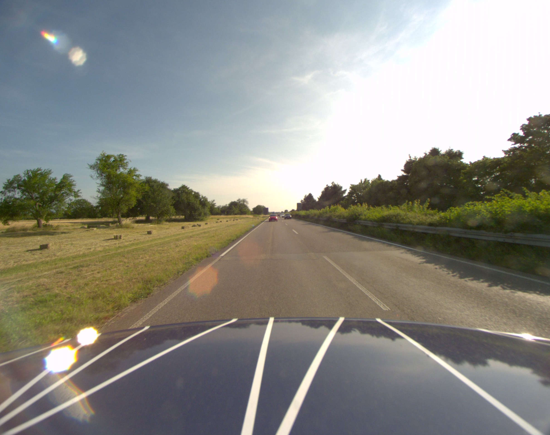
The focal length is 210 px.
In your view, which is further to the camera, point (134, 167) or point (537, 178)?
point (134, 167)

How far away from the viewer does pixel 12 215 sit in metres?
25.1

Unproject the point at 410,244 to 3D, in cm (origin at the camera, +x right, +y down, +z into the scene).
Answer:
(576, 113, 895)

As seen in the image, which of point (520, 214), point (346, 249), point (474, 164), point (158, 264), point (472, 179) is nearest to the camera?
point (520, 214)

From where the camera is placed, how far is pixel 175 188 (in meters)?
57.8

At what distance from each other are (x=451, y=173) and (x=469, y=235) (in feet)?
105

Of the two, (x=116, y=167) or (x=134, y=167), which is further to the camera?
(x=134, y=167)

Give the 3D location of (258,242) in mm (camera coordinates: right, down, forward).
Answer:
(-924, 1447, 11852)

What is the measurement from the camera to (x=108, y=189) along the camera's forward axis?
2404cm

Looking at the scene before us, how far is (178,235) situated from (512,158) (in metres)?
33.8

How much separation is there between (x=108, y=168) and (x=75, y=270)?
24077 mm

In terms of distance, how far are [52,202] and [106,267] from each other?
28282 mm

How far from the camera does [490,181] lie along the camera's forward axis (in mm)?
26482

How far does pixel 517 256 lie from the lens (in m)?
5.47

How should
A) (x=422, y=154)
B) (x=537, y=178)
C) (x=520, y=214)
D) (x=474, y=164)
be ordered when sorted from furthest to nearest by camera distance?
(x=422, y=154) → (x=474, y=164) → (x=537, y=178) → (x=520, y=214)

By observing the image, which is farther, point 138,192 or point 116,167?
point 138,192

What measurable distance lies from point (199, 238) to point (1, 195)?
2824cm

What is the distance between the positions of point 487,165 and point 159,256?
3427 cm

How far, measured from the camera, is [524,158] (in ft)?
67.7

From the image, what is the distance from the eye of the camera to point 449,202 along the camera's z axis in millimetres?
31288

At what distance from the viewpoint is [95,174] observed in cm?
2445

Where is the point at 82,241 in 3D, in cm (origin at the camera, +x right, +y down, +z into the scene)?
(-1471, 185, 1567)

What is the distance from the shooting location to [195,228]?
28512mm
